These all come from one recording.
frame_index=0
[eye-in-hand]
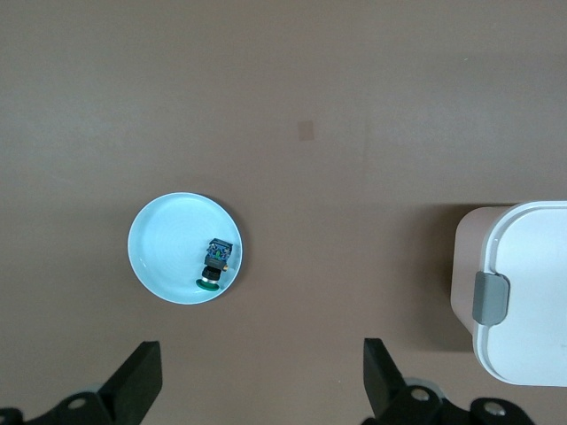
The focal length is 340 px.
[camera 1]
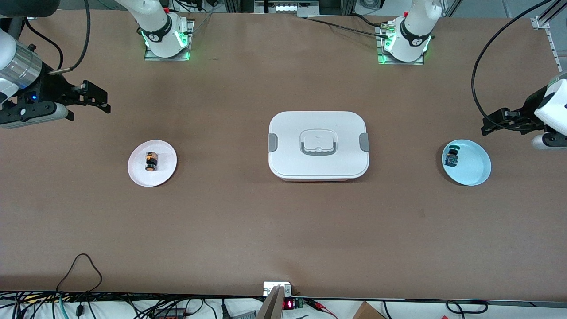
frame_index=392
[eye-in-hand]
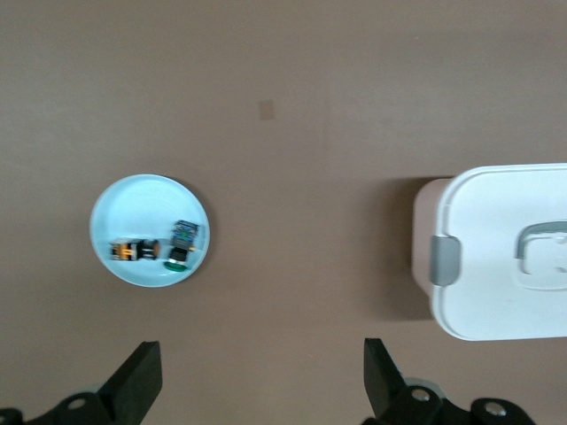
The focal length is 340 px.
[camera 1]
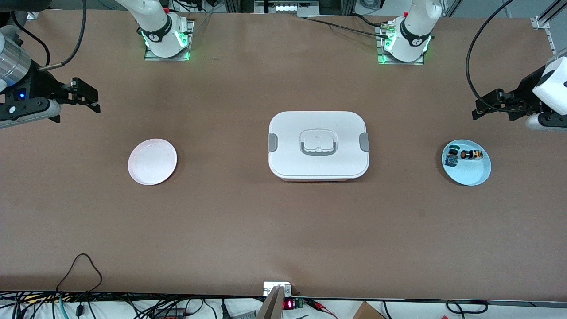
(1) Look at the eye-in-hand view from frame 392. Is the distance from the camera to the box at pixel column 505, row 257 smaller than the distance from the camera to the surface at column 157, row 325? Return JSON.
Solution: {"estimate": true}
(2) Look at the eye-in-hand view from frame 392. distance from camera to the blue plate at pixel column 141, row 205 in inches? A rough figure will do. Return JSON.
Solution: {"estimate_in": 22}
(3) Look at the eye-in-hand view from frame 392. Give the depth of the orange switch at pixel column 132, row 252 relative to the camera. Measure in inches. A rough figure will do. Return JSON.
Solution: {"estimate_in": 21}
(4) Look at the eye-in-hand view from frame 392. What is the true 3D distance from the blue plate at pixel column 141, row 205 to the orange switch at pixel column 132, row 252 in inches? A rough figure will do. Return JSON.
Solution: {"estimate_in": 3}
